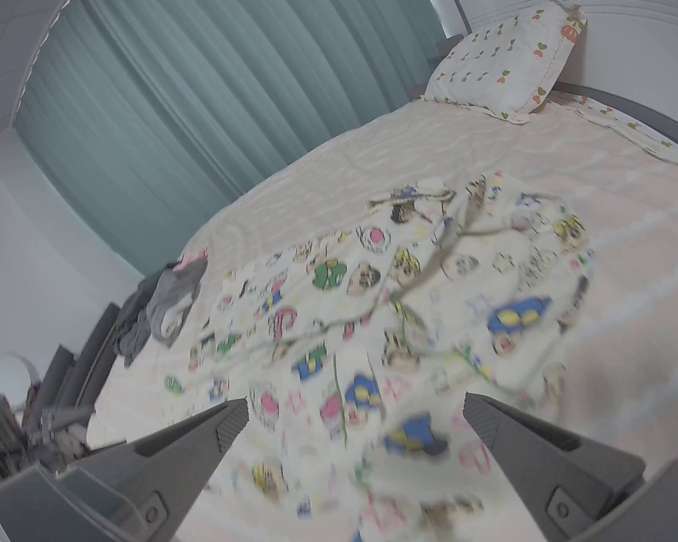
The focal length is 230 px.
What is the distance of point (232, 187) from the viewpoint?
5.144 feet

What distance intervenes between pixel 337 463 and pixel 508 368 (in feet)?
0.507

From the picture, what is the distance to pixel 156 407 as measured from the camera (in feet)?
1.143

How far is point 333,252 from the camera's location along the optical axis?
0.346 m

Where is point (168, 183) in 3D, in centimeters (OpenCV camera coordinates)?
(-133.5, -69.7, 150.8)

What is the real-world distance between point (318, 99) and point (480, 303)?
1523 mm

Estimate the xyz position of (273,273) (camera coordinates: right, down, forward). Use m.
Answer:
(-0.119, 0.004, 0.411)

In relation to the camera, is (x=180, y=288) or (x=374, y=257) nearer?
(x=374, y=257)

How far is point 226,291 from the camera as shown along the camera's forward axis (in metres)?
0.474

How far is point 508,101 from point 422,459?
0.697m

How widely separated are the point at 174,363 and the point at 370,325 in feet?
1.526

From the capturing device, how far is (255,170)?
1.515m

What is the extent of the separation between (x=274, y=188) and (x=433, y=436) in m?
1.051

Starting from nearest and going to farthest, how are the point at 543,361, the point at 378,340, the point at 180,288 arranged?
the point at 543,361, the point at 378,340, the point at 180,288

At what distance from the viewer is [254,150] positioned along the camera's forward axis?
4.656ft

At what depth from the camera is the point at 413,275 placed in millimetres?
226

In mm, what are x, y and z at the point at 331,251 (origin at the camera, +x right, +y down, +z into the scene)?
(-12, -30, 350)

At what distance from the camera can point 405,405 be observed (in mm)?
154

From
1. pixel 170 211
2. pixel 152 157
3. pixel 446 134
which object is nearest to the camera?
pixel 446 134

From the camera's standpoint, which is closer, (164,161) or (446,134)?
(446,134)

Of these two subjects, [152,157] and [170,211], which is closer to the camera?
[152,157]

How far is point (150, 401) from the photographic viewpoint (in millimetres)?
377

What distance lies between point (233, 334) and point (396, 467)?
0.976 ft
